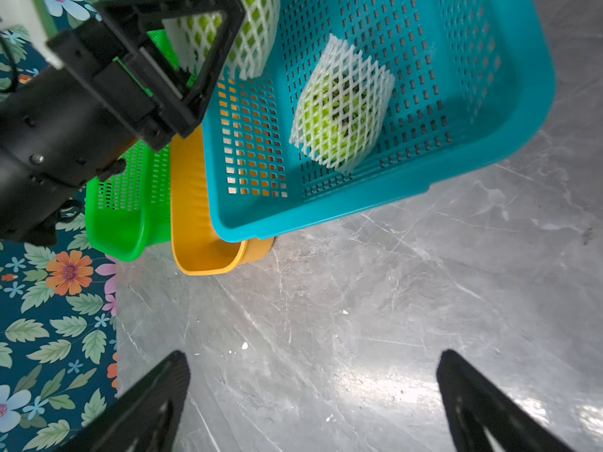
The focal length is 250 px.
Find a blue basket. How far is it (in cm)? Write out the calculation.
Pixel: (464, 52)
Edges: (204, 139), (544, 40)
Size in pixels = sqrt((544 - 204)^2 + (139 - 40)^2) = 354 px
Physical size ≈ 25.3 cm
Depth = focal length * physical size / size in pixels = 250 * 25.3 / 354 = 17.9 cm
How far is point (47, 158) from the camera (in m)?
0.14
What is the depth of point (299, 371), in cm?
31.3
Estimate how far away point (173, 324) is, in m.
0.49
